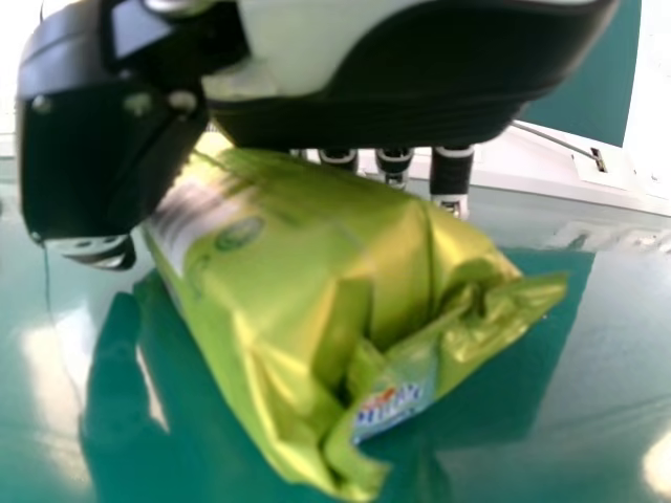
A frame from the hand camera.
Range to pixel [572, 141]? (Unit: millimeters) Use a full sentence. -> The depth at pixel [572, 141] is 518 mm.
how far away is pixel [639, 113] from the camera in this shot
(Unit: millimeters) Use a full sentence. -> By my estimate, pixel [639, 113] is 561 mm from the camera.
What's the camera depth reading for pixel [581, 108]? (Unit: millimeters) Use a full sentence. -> The camera's distance to pixel [581, 108] comes out to 548 mm.
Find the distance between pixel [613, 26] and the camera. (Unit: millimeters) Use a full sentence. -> In camera coordinates, pixel [613, 26] has a depth of 497 mm.
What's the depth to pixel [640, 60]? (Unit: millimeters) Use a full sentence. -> Seen from the camera, pixel [640, 60] lies at a depth of 523 mm.
